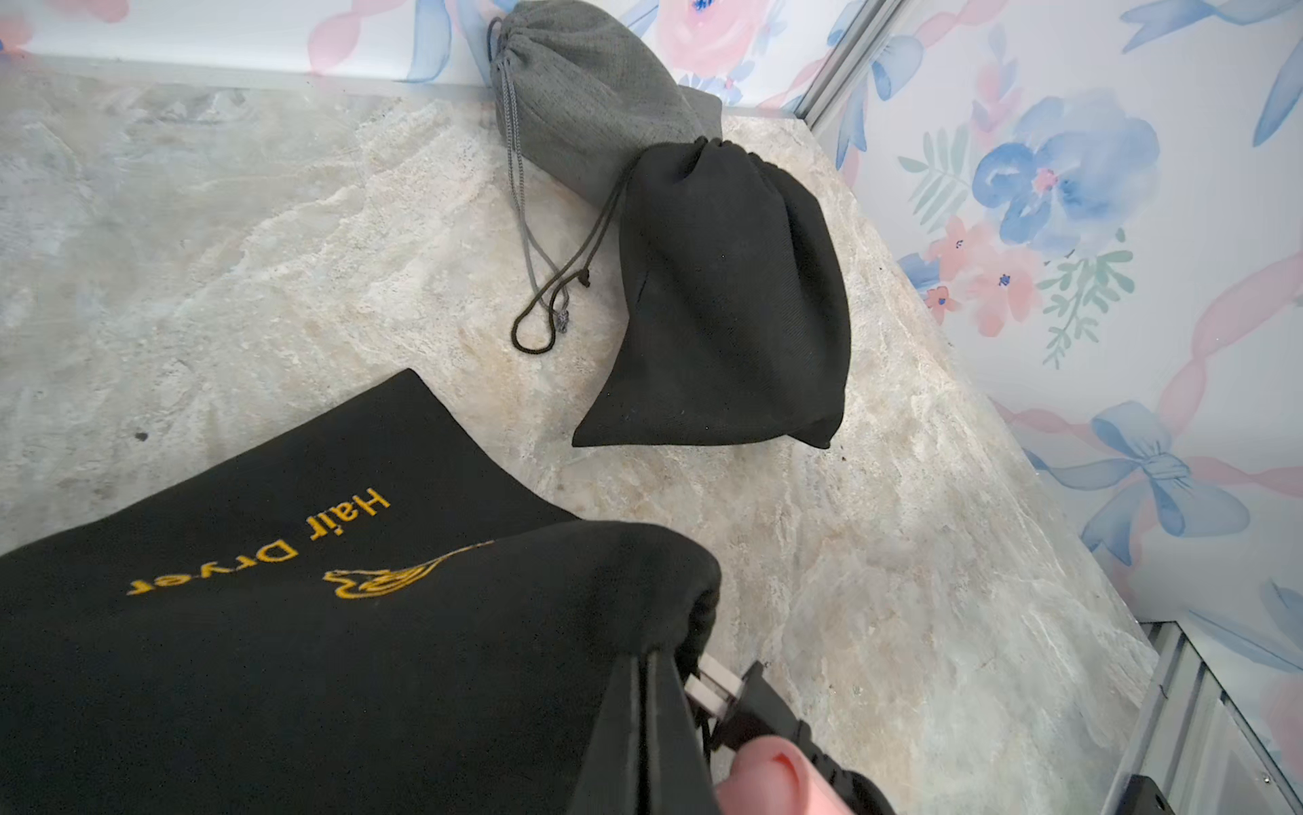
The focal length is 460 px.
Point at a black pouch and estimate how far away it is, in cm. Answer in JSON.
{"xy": [730, 369], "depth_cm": 27.3}
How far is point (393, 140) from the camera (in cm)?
33.9
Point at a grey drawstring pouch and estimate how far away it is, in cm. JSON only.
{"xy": [590, 100], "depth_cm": 31.6}
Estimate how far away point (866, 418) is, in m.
0.431
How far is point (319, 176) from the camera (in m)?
0.304
